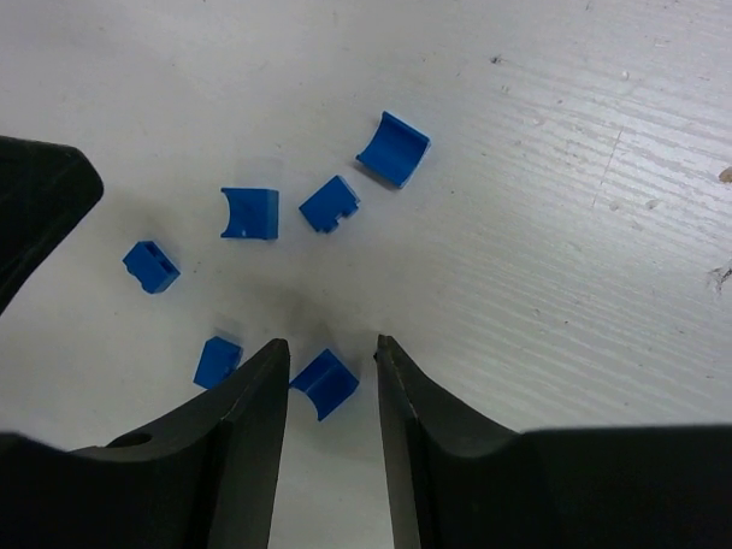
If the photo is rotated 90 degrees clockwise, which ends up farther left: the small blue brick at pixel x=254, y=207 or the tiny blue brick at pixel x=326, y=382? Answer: The tiny blue brick
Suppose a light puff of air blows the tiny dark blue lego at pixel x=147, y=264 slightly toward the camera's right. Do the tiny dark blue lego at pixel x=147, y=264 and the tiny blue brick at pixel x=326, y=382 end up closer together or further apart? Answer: Closer together
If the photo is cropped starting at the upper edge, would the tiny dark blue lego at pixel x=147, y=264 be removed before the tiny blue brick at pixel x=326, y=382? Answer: Yes
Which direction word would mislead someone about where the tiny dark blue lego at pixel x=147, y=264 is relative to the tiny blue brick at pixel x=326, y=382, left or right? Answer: Right
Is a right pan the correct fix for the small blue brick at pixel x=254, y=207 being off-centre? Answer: No
